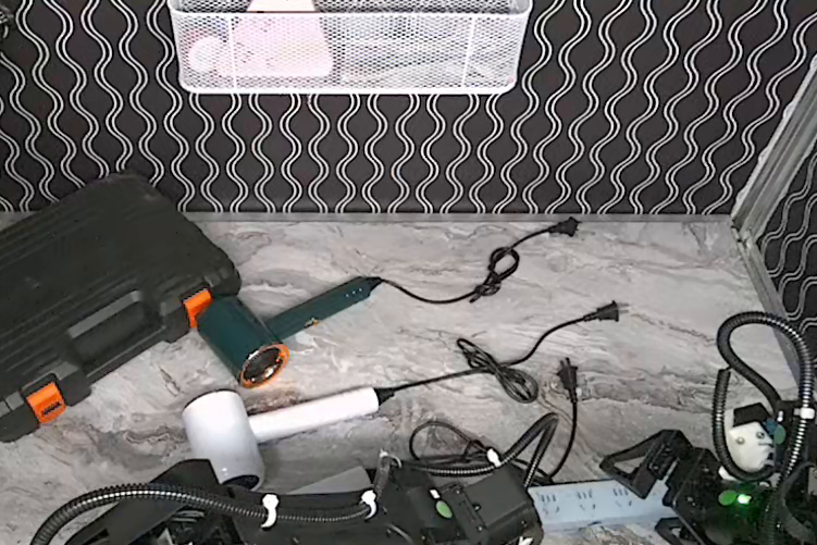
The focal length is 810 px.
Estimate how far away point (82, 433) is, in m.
1.000
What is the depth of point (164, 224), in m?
1.141
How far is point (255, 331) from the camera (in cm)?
103.1
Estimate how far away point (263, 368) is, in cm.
103.8
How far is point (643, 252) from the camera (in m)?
1.198
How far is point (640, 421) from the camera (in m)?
1.018
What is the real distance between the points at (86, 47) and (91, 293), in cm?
31.9
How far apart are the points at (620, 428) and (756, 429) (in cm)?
28.0
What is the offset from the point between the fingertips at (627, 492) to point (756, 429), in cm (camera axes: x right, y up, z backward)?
9.2, 7.2, 6.5
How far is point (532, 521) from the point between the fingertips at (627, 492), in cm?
14.2
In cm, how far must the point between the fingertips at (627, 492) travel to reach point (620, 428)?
22.6
